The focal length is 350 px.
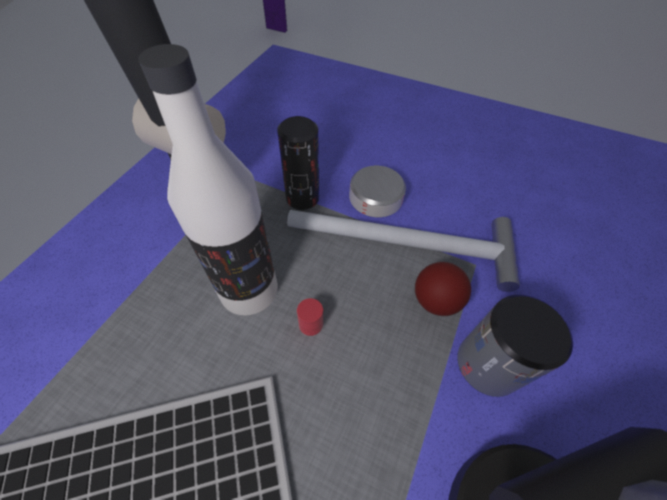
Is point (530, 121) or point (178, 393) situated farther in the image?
point (530, 121)

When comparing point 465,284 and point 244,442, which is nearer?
point 244,442

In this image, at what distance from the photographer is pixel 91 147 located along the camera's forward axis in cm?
174.9

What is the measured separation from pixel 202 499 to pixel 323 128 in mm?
578

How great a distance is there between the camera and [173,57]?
219 mm

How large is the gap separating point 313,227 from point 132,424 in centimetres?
31.1

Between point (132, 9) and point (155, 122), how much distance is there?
0.115 meters

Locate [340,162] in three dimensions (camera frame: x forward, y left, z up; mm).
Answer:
(611, -12, 151)

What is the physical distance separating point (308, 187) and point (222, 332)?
8.94 inches

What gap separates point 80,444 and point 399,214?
0.472m

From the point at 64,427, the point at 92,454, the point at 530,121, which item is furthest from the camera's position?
the point at 530,121

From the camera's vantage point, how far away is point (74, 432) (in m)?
0.354

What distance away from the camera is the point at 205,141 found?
26.1 centimetres

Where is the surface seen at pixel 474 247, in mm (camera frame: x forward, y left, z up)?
(484, -194, 3)

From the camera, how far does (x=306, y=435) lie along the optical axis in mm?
369

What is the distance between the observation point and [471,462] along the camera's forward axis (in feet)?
1.098

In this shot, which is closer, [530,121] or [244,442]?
[244,442]

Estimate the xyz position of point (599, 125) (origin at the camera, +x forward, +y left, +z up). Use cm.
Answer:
(194.0, -146.3, 68.4)

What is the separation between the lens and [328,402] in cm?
38.8

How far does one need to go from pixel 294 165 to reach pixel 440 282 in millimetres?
239

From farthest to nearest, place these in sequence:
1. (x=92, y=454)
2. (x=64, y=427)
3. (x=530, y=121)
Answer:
(x=530, y=121), (x=64, y=427), (x=92, y=454)

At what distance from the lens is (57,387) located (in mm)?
391

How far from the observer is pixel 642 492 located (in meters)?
0.185
